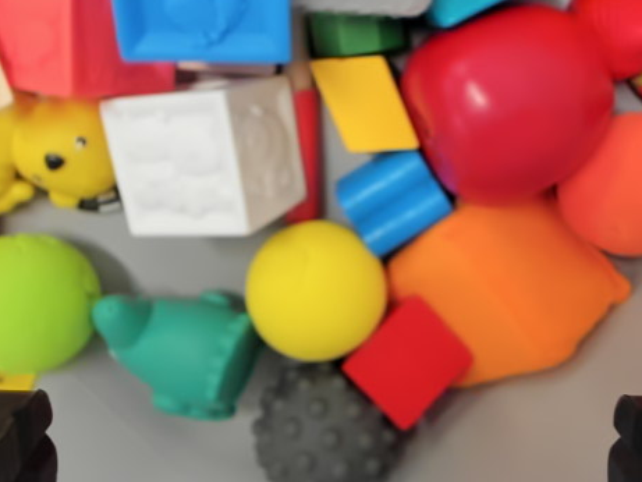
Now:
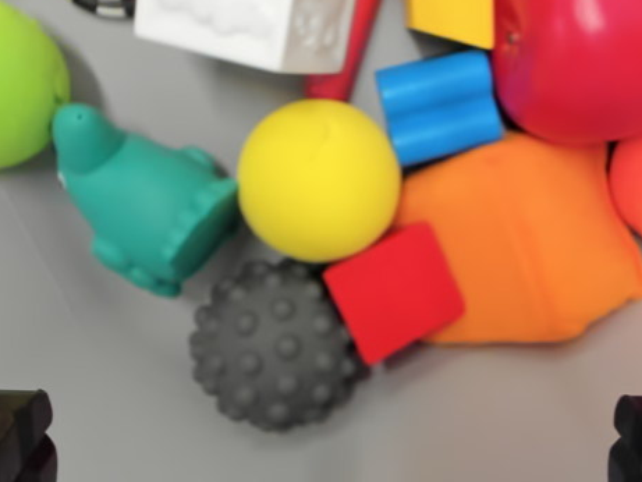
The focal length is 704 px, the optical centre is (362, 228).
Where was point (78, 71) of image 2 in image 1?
[101, 261]
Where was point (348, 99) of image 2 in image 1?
[322, 214]
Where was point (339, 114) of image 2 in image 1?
[312, 237]
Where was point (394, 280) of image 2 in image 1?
[404, 353]
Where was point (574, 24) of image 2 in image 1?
[469, 115]
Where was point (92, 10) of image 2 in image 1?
[96, 210]
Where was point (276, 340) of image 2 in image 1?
[319, 436]
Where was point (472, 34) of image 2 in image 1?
[398, 140]
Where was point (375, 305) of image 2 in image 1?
[394, 379]
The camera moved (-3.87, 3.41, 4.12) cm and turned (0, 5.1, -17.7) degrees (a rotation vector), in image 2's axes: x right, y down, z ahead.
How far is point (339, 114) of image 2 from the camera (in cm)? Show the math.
Match in image 1: (312, 237)
Lens distortion: small
With the camera's turn undone = (312, 237) rotated by (0, -5.1, 17.7) degrees = (249, 212)
Shift in y = 212 - 114 = 98 px
Pixels from centre = 212 - 228 = -16 px
Depth = (focal length · move down - pixels from centre · move ahead) / shift = (704 · 3.41 - (-16) · 4.12) / 98 = (2400.64 - (-65.92)) / 98 = 2466.56 / 98 = 25.2 cm
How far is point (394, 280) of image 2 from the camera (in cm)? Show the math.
Match in image 1: (404, 353)
Lens distortion: small
With the camera's turn undone = (404, 353) rotated by (0, -5.1, 17.7) degrees = (302, 350)
Shift in x = 302 - 394 = -92 px
Pixels from centre = 302 - 362 = -60 px
Depth = (focal length · move right - pixels from centre · move ahead) / shift = (704 · (-3.87) - (-60) · 4.12) / (-92) = (-2724.48 - (-247.2)) / (-92) = -2477.28 / (-92) = 26.9 cm
